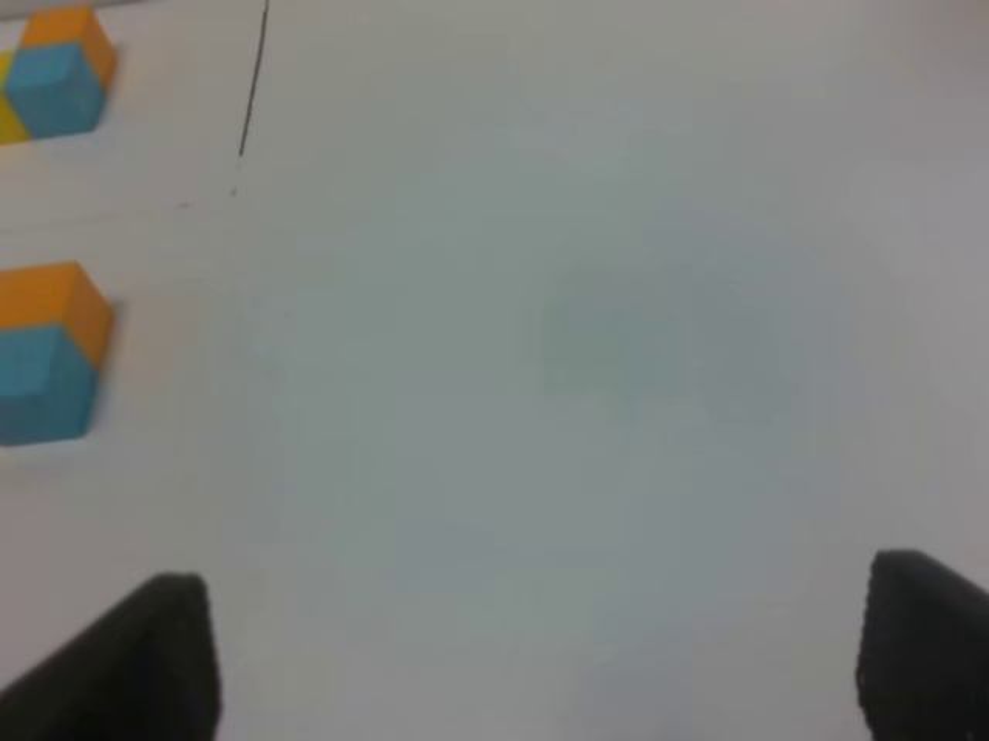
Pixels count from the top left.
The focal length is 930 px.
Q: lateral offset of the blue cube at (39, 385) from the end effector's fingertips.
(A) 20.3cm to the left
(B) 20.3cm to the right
A
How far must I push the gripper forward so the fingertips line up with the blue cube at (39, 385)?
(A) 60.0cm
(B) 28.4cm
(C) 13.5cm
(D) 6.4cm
B
